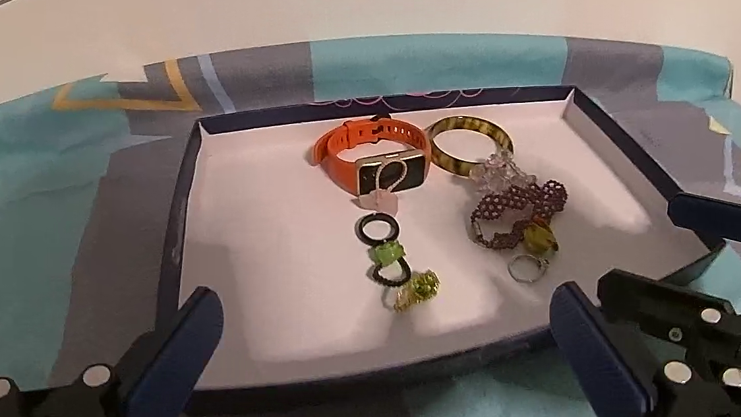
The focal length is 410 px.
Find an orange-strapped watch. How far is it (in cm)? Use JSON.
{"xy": [395, 171], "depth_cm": 23.5}
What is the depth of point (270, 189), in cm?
24.4
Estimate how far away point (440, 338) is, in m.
0.174
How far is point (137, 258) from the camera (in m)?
0.196
